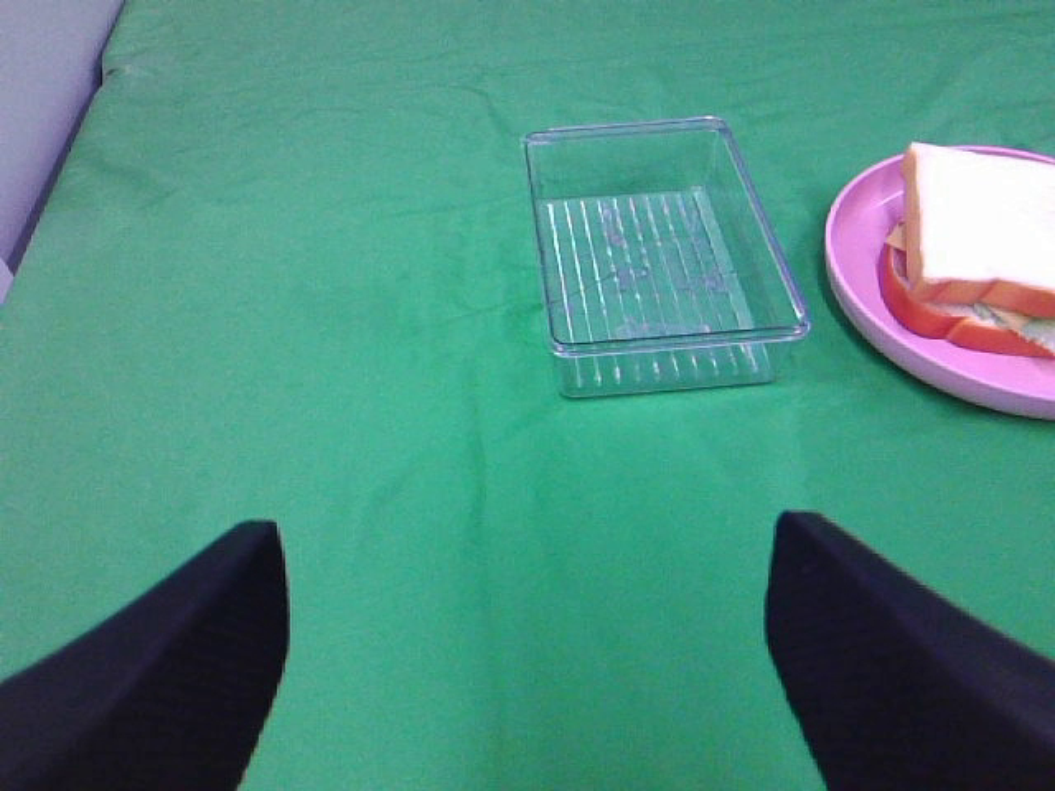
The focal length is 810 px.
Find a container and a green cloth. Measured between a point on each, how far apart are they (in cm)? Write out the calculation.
Container: at (671, 292), depth ~ 49.8 cm
Green cloth: at (272, 313), depth ~ 49.6 cm
Offset in the image plane ~ 24.4 cm
Depth offset = 49.8 - 49.6 = 0.2 cm
Total distance = sqrt(offset in the image plane**2 + depth offset**2) = sqrt(24.4**2 + 0.2**2) = 24.4 cm
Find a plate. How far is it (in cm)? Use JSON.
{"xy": [1016, 386], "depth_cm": 43.6}
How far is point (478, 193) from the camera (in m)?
0.567
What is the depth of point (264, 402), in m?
0.452
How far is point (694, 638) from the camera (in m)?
0.361
